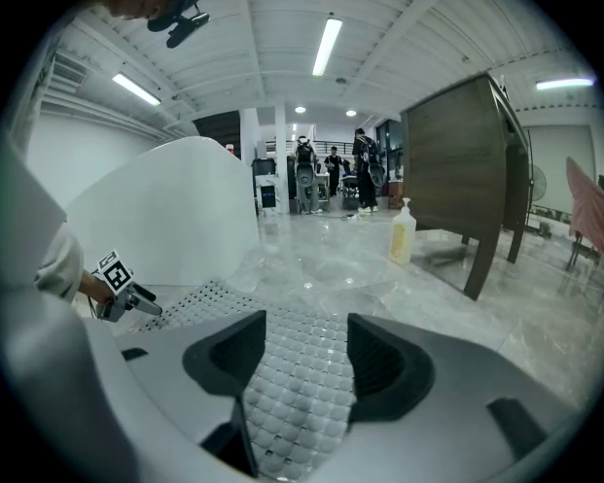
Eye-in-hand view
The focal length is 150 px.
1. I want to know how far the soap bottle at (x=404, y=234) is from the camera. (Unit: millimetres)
567 mm
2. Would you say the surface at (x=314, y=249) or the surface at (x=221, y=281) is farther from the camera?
the surface at (x=314, y=249)
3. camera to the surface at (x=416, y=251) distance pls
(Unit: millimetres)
742 mm
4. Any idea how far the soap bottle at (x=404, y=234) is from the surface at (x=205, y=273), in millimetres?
857 mm
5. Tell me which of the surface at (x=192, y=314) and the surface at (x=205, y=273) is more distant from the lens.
the surface at (x=205, y=273)
